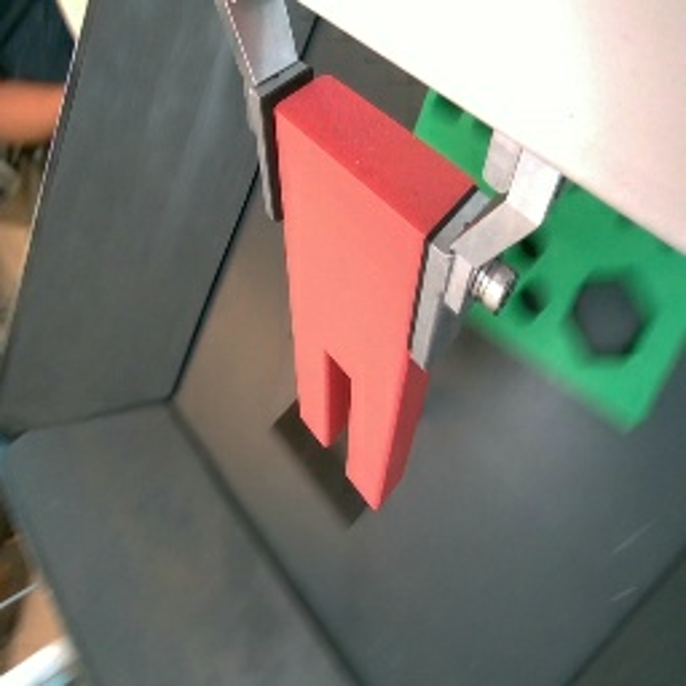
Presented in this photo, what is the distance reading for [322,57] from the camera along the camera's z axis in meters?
0.465

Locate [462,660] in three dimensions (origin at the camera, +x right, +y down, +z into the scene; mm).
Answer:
(123, 232, 403)

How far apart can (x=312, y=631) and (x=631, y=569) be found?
0.319 metres

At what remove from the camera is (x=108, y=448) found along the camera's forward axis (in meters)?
0.569

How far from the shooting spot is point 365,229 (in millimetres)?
125

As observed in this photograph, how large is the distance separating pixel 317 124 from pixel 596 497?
1.125ft

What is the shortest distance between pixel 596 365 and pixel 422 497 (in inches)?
7.39

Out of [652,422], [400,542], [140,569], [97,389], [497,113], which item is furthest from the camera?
[97,389]

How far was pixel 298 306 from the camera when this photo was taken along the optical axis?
0.184m

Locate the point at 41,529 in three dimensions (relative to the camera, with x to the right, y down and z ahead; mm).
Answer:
(-371, 176, 523)

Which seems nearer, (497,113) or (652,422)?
(497,113)

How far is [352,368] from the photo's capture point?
171mm

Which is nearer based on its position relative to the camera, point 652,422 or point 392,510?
point 652,422

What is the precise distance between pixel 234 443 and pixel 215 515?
71 millimetres

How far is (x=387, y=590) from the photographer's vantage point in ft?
1.446

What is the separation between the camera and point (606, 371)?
0.298m

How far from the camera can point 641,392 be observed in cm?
28.8

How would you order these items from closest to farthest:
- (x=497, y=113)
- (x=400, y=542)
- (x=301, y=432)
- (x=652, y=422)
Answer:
1. (x=497, y=113)
2. (x=652, y=422)
3. (x=400, y=542)
4. (x=301, y=432)

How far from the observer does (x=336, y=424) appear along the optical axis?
231mm

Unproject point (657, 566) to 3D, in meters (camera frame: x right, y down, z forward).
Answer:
(0.253, 0.132, 0.325)

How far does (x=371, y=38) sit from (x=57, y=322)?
580mm

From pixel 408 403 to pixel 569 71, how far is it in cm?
11.3

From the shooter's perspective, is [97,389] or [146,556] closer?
[146,556]
